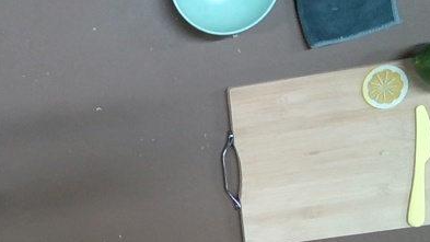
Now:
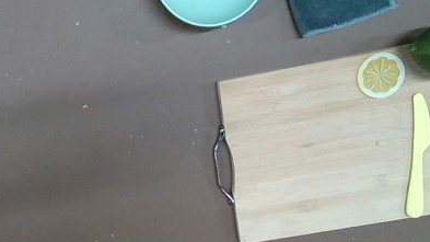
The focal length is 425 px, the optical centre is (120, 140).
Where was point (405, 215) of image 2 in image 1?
[407, 224]
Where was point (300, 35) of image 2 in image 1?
[308, 46]
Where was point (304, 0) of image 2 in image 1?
[313, 13]
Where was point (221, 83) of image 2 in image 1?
[231, 90]
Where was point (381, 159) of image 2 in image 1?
[384, 168]
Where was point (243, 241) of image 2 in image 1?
out of view
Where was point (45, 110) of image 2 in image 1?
[60, 111]
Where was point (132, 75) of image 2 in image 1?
[146, 79]
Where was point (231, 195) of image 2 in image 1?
[238, 200]
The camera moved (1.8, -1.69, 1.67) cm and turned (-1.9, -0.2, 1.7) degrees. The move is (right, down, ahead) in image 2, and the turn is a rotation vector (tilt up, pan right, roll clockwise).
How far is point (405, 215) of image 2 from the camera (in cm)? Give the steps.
Match in image 1: (407, 224)
Lens distortion: small
With the camera's turn undone = (407, 224) rotated by (1.9, 0.2, -1.7) degrees = (410, 201)
Disparity in y = 201 - 215 = -14 px
Pixels from centre = 201 - 140 = 61 px
Depth = (focal length × move down - pixels from centre × move ahead) / disparity = (425 × (-1.69) - 61 × 1.67) / (-14) = (-718.25 - 101.87) / (-14) = -820.12 / (-14) = 58.6 cm
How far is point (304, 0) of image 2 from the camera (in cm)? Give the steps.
Match in image 1: (313, 13)
Lens distortion: small
With the camera's turn undone = (313, 13) rotated by (1.9, 0.2, -1.7) degrees = (313, -9)
Disparity in x = 313 - 304 = 9 px, too small to triangulate
Depth ≈ 52.6 cm
